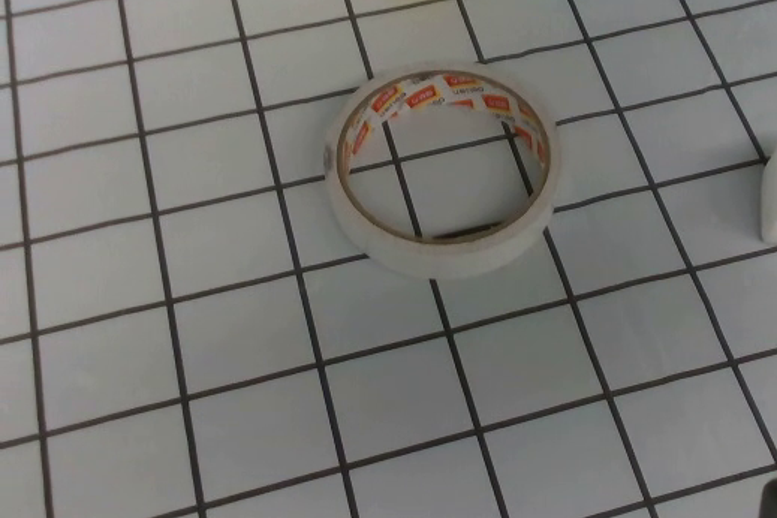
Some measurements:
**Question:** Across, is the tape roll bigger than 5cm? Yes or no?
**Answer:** Yes

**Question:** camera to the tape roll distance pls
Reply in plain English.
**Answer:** The tape roll has a depth from the camera of 39.0cm.

